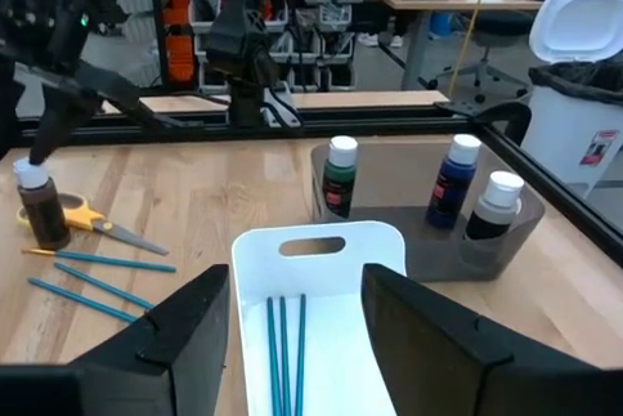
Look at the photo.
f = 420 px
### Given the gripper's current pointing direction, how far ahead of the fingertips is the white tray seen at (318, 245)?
243mm

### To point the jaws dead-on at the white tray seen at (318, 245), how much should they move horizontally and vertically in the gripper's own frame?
47mm to the right; 108mm down

